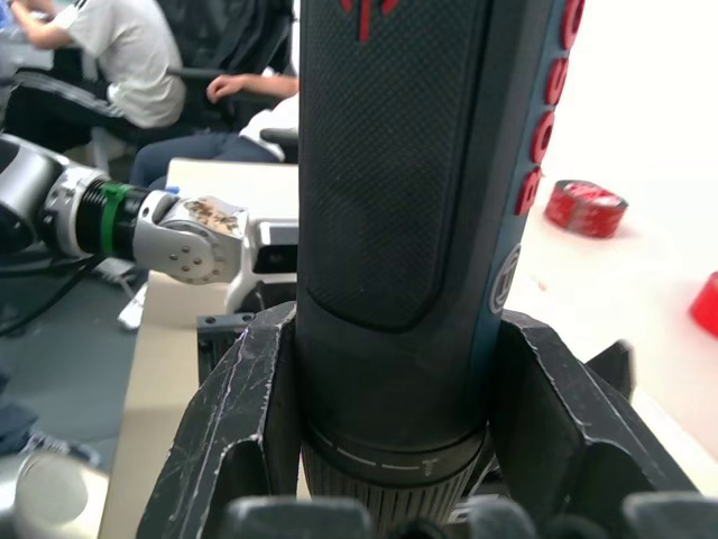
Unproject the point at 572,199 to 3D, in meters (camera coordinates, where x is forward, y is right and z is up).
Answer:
(0.620, 0.298, 0.095)

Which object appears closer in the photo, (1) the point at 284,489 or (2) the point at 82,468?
(1) the point at 284,489

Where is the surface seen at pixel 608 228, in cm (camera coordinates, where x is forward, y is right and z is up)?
(62.1, 35.0, 5.4)

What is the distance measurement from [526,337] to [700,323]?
1.679 ft

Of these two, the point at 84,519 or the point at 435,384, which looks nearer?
the point at 435,384

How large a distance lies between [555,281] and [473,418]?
46.9 centimetres

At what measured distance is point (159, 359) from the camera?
1.042 feet

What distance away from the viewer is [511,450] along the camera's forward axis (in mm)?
74

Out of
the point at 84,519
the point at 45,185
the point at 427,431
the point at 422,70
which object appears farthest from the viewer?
the point at 84,519

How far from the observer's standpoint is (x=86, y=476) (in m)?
0.402

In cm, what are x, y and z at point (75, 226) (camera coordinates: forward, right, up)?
(28.7, -18.8, 2.7)

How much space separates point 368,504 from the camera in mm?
78

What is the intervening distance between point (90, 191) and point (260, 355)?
28.1 centimetres

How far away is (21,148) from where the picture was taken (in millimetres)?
289

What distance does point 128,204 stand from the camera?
0.954 ft

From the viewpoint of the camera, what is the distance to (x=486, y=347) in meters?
0.070

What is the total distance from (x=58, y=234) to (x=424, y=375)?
305 millimetres

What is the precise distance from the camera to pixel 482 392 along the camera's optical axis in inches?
3.01

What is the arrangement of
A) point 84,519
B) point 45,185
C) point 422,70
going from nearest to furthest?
point 422,70 → point 45,185 → point 84,519

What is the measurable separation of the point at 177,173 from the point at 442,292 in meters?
0.618

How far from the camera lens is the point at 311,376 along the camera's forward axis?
7.5cm

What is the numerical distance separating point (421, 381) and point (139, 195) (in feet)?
0.936

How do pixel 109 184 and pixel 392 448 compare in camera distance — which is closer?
pixel 392 448
